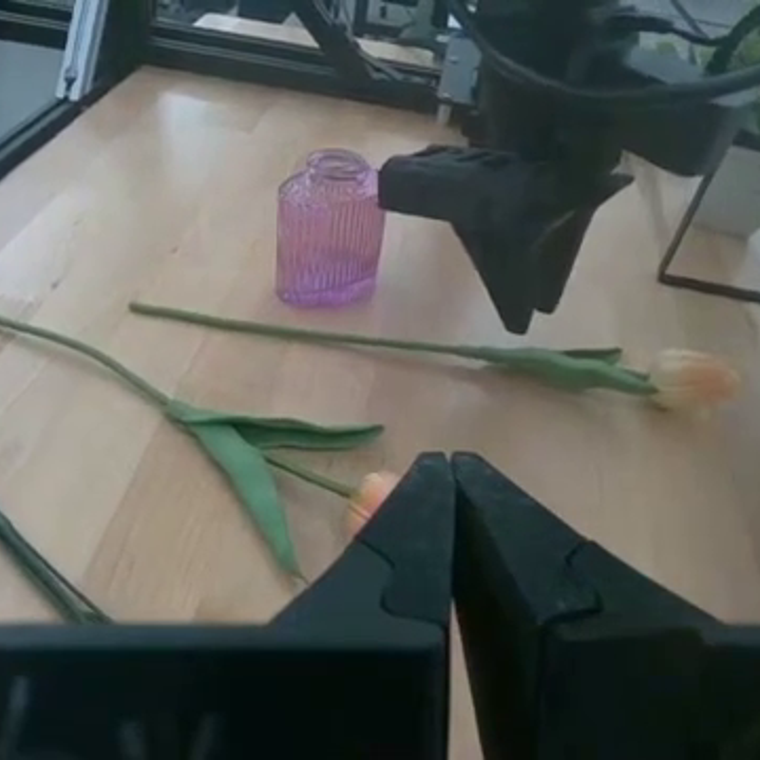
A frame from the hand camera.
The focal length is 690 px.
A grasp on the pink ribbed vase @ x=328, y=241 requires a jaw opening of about 60 mm.
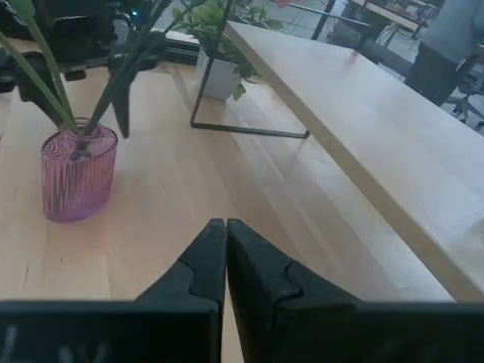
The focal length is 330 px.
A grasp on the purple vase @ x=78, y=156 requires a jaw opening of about 58 mm.
